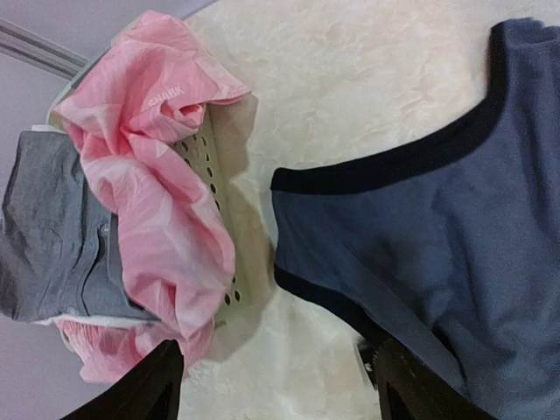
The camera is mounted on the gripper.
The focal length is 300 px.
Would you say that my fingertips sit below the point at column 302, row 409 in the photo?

No.

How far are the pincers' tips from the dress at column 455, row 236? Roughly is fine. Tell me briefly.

It's 6 inches.

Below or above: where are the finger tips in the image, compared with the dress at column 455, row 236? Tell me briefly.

In the image, the finger tips are below the dress at column 455, row 236.

